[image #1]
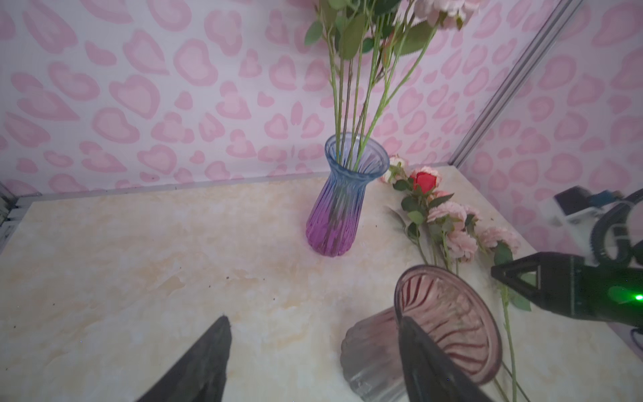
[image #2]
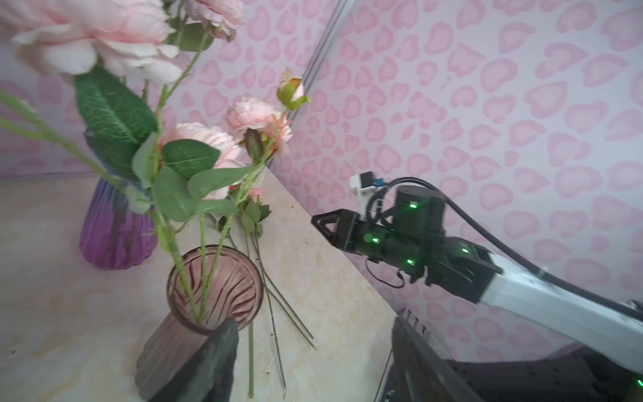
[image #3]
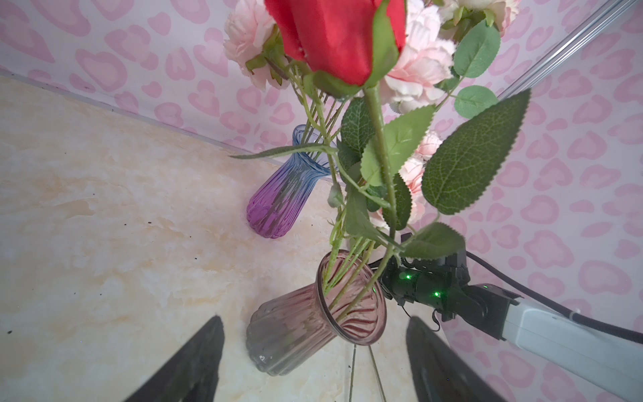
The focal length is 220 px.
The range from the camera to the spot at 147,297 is 320 mm.
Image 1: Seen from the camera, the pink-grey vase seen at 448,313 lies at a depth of 237 mm.
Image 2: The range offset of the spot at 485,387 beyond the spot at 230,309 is 88 mm.
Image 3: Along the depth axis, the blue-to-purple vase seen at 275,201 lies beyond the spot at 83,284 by 149 mm.
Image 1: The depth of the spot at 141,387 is 300 mm.
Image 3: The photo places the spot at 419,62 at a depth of 126 mm.
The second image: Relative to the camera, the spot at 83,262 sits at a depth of 369 mm.
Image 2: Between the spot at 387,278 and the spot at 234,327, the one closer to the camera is the spot at 234,327.
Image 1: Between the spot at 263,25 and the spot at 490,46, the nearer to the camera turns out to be the spot at 263,25.
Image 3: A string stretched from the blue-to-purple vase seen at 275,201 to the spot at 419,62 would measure 349 mm.
